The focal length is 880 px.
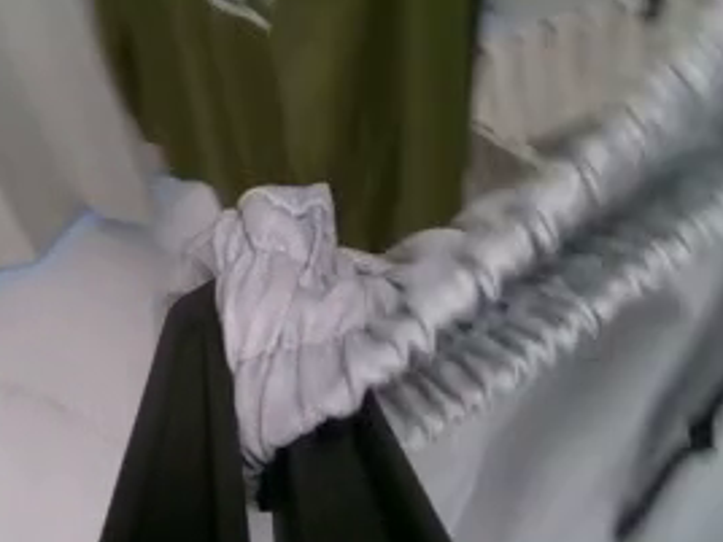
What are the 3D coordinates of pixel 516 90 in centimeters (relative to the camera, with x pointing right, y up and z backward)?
(16.0, 19.5, -103.0)

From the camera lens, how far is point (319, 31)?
1.776ft

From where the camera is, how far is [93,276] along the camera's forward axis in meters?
1.357

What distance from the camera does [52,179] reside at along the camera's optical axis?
4.379 feet

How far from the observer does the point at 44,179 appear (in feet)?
4.324

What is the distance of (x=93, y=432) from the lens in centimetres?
116.9

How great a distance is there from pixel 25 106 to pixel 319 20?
834 mm

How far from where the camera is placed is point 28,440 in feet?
3.817

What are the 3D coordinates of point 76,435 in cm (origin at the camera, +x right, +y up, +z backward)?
(-39.5, -23.0, -116.6)

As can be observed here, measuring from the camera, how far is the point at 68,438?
45.91 inches

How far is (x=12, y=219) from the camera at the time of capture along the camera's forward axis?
1294mm

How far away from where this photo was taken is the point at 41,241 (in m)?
1.370

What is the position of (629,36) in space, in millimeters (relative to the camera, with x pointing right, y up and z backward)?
(268, 242, -1012)
